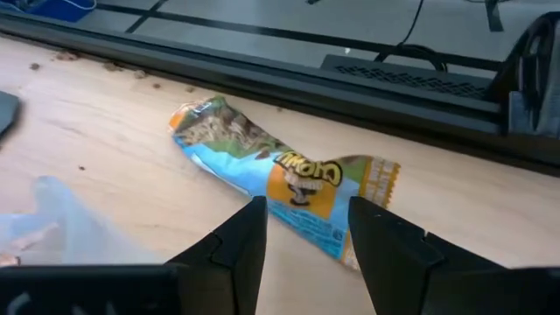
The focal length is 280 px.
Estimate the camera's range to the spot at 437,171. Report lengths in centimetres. 14 centimetres
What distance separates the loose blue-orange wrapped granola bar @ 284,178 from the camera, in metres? 0.12 metres
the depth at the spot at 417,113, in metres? 0.14 metres
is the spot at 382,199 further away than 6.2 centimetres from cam yes
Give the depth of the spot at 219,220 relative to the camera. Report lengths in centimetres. 14 centimetres
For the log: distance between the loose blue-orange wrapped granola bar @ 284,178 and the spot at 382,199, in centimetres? 4 centimetres
